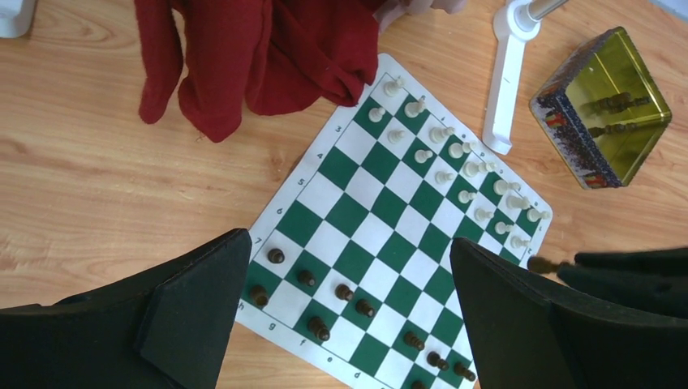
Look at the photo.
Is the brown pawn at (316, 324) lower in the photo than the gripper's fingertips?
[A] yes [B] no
[A] yes
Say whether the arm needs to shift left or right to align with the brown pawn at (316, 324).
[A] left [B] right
[A] left
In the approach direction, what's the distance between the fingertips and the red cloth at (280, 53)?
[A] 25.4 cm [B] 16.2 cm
[A] 25.4 cm
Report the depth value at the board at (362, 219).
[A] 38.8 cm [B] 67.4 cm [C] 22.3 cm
[A] 38.8 cm
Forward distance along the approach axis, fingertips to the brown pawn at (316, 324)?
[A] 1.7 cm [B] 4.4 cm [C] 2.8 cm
[B] 4.4 cm
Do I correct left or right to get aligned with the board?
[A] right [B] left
[A] right
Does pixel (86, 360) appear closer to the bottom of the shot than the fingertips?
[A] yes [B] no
[A] yes
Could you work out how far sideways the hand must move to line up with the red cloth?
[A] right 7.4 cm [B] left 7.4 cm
[B] left 7.4 cm
